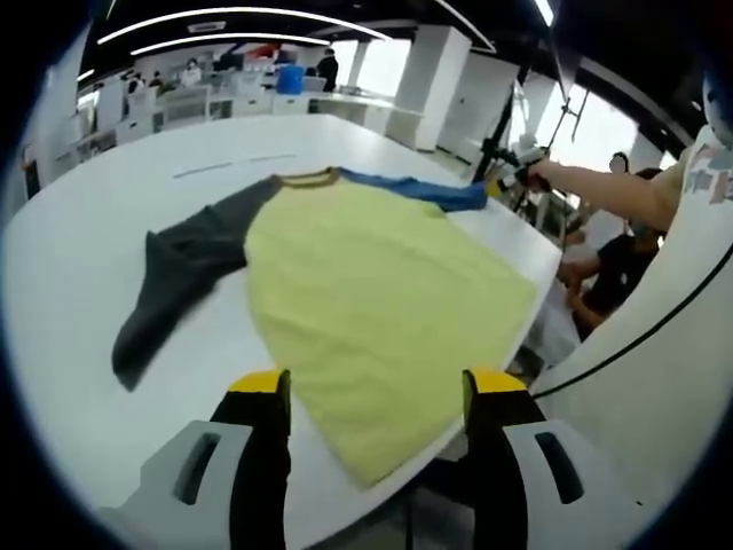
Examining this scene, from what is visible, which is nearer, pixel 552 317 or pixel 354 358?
pixel 354 358

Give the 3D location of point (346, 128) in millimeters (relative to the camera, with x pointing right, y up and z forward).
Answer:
(-113, 550, 823)

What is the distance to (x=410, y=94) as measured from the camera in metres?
3.395

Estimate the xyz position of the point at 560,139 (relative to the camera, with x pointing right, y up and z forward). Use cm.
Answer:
(301.6, 215.2, 265.7)

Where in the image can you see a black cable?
[644,336]

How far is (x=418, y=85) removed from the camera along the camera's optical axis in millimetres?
3193

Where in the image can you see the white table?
(103, 217)

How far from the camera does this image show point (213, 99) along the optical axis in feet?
4.504

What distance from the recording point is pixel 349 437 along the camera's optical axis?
14.1cm

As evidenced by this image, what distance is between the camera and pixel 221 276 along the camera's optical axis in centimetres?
21.3

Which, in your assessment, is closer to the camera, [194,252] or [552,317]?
[194,252]

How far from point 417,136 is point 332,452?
14.432 feet

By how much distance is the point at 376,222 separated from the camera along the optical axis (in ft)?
1.138

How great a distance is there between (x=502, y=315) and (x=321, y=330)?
0.215m

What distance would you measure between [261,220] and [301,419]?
24.5 cm

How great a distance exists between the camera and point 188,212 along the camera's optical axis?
27.1cm

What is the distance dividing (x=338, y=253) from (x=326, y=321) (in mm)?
94

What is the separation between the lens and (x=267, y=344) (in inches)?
7.02

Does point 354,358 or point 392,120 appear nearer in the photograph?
point 354,358
